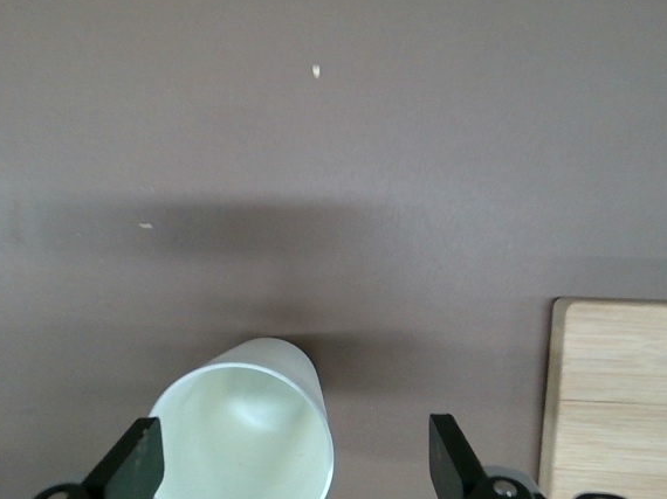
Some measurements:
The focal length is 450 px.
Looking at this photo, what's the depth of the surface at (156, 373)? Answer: 26 centimetres.
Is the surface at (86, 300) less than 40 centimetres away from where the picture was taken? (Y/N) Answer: Y.
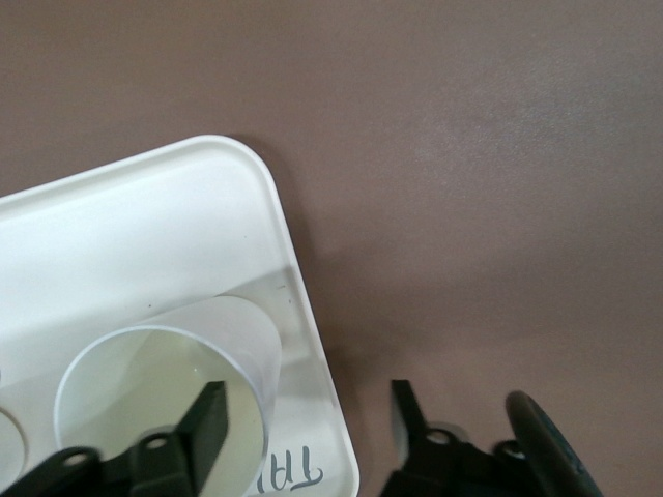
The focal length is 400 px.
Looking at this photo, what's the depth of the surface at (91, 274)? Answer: 22 centimetres.
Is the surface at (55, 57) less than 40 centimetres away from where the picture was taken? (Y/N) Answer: Y.
